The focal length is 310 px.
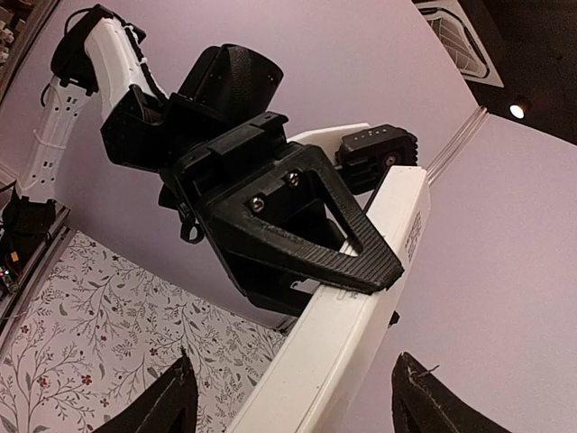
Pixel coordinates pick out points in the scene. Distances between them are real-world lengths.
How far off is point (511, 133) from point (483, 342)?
1.857 feet

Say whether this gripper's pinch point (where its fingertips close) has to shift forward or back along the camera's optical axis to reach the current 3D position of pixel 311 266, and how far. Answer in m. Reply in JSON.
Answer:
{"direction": "forward", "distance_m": 0.018}

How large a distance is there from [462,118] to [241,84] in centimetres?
83.6

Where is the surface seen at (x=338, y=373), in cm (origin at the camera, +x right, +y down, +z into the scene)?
(1.5, 4.9, 8.5)

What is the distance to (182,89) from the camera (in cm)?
22.2

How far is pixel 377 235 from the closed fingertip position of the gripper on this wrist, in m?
0.058

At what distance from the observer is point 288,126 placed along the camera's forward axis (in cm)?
67.9

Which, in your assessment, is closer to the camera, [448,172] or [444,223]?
[444,223]

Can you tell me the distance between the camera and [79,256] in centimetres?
55.1

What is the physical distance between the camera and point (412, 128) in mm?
765

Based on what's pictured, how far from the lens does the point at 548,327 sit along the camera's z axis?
0.413 metres

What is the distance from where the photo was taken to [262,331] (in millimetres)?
844

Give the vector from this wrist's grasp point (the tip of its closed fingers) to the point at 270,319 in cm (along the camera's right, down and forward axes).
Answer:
(-6.2, 28.6, 85.7)

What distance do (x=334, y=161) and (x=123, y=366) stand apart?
1.646ft

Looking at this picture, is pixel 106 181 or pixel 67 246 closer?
pixel 67 246

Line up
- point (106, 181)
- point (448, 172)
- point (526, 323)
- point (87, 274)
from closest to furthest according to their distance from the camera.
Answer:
1. point (526, 323)
2. point (87, 274)
3. point (106, 181)
4. point (448, 172)

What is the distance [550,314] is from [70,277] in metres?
0.936

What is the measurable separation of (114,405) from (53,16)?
0.747 m

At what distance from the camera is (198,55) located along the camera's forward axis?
55.9cm

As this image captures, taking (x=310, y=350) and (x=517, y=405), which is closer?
(x=310, y=350)

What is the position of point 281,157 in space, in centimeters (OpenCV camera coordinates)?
(-0.4, -2.8, 14.8)

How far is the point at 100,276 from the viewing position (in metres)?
0.559

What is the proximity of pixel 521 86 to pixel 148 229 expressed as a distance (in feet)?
9.730

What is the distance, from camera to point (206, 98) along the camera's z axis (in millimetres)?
204

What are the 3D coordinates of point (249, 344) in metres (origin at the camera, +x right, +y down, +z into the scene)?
(-0.106, 0.340, 0.753)

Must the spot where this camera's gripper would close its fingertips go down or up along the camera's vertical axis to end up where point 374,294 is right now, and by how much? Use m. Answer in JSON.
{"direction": "up", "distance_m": 0.024}

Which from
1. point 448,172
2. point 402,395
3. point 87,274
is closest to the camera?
point 402,395
